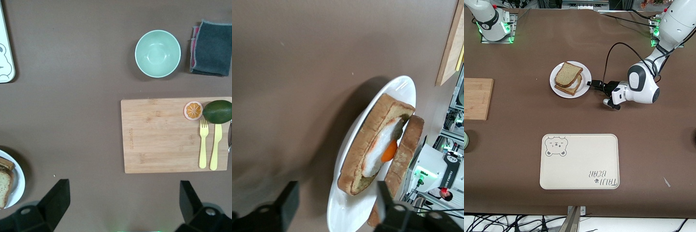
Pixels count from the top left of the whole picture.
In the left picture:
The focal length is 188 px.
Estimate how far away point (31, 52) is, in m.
0.544
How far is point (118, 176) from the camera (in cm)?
62.0
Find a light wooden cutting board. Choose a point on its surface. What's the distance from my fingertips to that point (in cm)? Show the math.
Where the fingertips would meet: at (126, 184), depth: about 16.4 cm
Light wooden cutting board: at (176, 134), depth: about 57.1 cm
Forward = object depth - fingertip depth = 57.1 - 16.4 = 40.7 cm
Right of the fingertips: about 12.6 cm
Down from the fingertips: about -0.4 cm
Total distance = sqrt(forward^2 + right^2 + down^2) = sqrt(40.7^2 + 12.6^2 + (-0.4)^2) = 42.6 cm
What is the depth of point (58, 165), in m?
0.616
